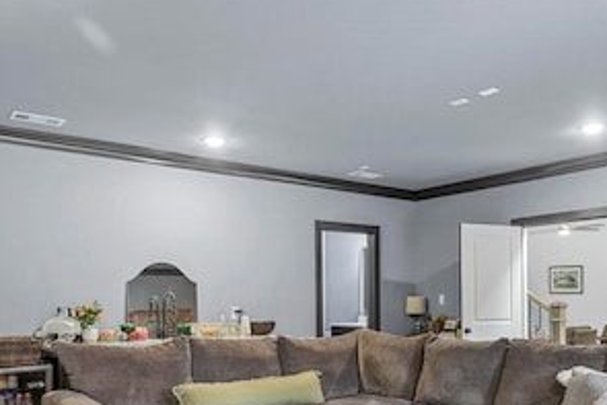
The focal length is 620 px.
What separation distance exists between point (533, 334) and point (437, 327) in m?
2.94

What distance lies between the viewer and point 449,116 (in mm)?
4659

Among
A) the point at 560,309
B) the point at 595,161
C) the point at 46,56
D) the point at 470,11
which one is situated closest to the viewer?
the point at 470,11

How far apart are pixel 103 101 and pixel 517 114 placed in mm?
2911

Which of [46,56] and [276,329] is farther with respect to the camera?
[276,329]

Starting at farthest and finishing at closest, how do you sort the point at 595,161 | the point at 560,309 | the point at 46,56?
1. the point at 560,309
2. the point at 595,161
3. the point at 46,56

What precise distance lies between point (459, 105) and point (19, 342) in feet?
11.7

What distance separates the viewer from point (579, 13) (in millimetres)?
2983

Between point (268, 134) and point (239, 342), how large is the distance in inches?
69.9

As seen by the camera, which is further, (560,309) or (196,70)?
(560,309)

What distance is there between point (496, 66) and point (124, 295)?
3648 mm

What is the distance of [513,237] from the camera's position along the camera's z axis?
631 centimetres

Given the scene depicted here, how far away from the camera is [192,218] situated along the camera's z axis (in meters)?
6.01

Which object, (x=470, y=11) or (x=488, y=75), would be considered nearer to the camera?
(x=470, y=11)

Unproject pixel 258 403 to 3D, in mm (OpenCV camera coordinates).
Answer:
(-292, 1325, 3929)

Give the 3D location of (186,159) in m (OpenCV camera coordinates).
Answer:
(-1.06, -0.36, 5.98)

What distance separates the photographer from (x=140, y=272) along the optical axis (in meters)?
5.64

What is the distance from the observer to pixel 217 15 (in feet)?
10.3

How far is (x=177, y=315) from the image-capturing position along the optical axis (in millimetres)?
5812

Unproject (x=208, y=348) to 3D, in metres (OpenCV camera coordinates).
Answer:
(-0.64, 1.02, 4.22)

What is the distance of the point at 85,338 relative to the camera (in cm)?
490

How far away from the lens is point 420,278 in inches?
296

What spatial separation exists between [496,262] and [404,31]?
11.7 feet
